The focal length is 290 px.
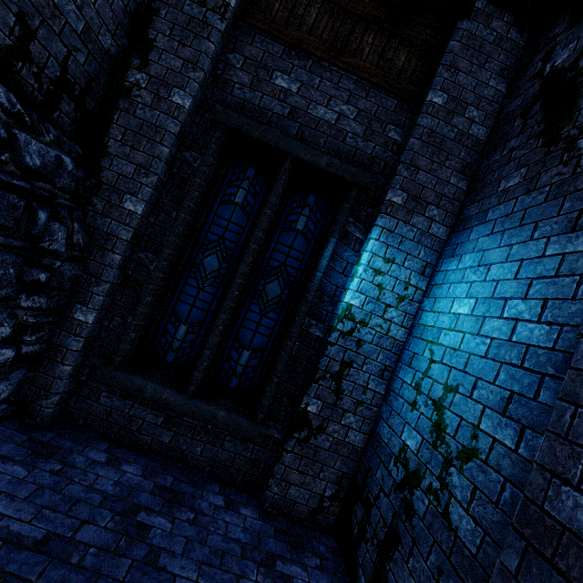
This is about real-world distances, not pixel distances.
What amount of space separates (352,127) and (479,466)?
4.20 m

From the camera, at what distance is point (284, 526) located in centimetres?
358

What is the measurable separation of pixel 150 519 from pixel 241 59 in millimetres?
5689

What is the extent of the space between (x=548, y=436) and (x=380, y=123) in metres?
4.14

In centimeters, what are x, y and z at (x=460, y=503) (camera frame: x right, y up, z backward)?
(133, -166, -229)

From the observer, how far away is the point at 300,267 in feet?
14.6

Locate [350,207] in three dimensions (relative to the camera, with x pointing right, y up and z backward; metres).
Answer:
(0.81, 1.16, -4.03)

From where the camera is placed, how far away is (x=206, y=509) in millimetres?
3336

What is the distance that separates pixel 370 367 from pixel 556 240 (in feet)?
7.63

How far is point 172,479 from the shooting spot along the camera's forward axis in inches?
141

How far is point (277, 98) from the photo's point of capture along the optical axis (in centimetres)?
409

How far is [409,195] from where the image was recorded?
3.92 metres

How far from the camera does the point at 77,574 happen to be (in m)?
2.23

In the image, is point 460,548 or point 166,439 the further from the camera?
point 166,439

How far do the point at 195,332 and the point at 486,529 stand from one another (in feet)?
12.3

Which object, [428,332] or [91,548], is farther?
[428,332]

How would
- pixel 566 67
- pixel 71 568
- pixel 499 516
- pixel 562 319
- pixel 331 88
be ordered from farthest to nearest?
pixel 331 88 → pixel 566 67 → pixel 71 568 → pixel 562 319 → pixel 499 516

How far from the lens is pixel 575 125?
2.73m

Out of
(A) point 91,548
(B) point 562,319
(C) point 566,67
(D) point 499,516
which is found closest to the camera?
(D) point 499,516

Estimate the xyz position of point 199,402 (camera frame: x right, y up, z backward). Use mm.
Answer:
(-1221, -1462, -3850)

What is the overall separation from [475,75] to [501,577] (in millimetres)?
5319

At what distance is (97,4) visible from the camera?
3.22m

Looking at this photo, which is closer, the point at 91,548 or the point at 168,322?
the point at 91,548
